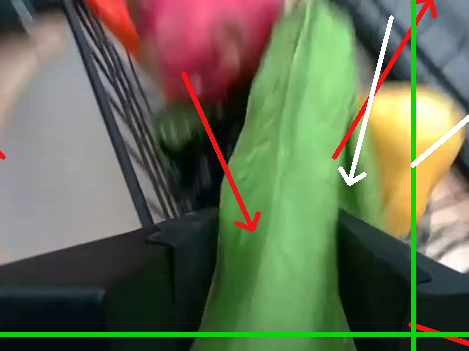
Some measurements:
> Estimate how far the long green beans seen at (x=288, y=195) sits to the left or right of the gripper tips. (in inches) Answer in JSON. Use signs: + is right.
{"right_in": 0.2}
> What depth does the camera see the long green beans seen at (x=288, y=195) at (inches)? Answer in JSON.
{"value_in": 4.1}
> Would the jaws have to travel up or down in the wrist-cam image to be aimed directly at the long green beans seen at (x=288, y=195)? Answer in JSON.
{"value": "up"}
